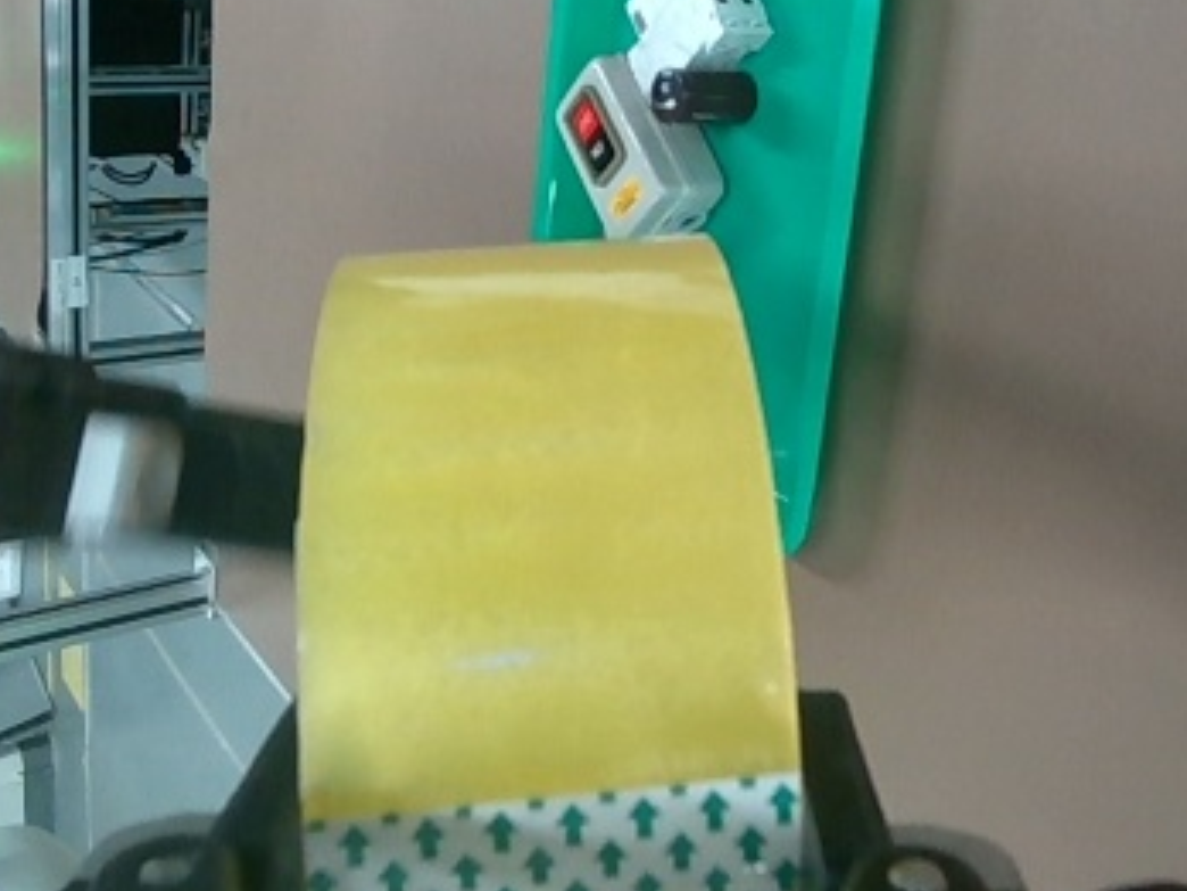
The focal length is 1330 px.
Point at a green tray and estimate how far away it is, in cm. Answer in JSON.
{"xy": [779, 223], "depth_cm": 70.5}
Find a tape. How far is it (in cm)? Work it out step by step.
Position in the image: (550, 793)
Opposite edges: (301, 688), (791, 654)
Size in pixels = √((791 - 301)² + (688 - 654)²) = 491 px
Physical size ≈ 4.6 cm
Distance = focal length · physical size / size in pixels = 1330 · 4.6 / 491 = 12.5 cm
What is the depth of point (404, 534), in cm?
12.7
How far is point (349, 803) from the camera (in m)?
0.122
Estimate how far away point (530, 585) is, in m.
0.125
